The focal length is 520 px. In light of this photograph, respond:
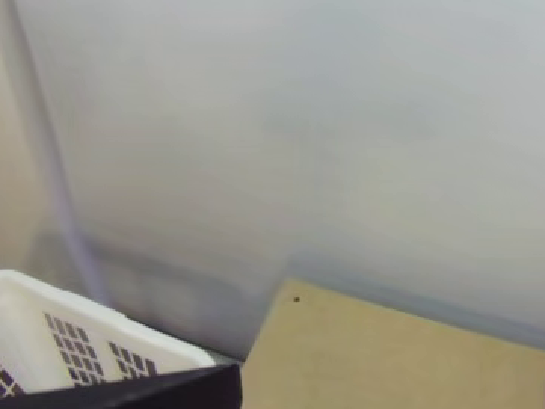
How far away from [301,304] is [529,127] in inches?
13.23

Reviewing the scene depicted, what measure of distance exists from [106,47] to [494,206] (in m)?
0.488

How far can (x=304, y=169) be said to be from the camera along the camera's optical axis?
0.594m

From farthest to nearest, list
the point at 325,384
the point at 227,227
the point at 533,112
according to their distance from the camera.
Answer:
the point at 227,227, the point at 325,384, the point at 533,112

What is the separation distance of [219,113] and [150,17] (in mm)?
139

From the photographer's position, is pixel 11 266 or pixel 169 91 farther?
pixel 11 266

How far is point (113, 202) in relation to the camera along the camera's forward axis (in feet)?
2.581

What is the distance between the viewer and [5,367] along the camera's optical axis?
0.710m

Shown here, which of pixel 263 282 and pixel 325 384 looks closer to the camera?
pixel 325 384

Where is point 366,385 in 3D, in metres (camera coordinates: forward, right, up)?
(0.536, 0.097, -0.197)

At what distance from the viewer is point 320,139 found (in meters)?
0.558

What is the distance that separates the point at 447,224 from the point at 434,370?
0.550 feet

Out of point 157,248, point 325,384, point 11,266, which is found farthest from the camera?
point 11,266

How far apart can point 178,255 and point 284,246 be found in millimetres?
198

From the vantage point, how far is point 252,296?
794 millimetres

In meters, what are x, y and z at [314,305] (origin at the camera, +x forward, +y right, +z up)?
(0.623, 0.050, -0.122)

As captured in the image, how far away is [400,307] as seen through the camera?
0.675 m

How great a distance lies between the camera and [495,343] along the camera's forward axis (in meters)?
0.563

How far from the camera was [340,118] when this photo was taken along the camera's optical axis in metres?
0.531

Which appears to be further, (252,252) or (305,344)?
(252,252)

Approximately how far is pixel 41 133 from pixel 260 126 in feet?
1.247

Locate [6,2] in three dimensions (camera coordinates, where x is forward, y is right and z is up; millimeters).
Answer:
(600, -371, 271)

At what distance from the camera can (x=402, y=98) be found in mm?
488
